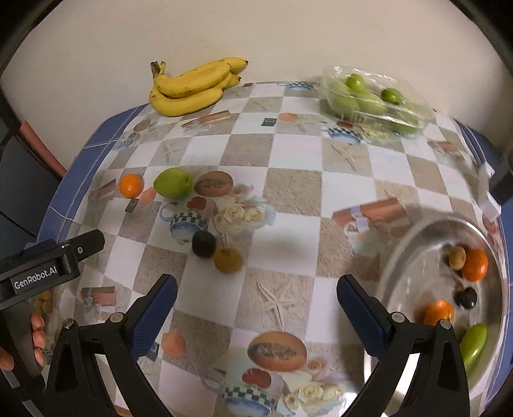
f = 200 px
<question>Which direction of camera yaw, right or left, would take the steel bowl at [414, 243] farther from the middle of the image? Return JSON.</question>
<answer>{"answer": "left"}</answer>
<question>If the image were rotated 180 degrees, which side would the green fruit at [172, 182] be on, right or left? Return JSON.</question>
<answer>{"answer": "right"}</answer>
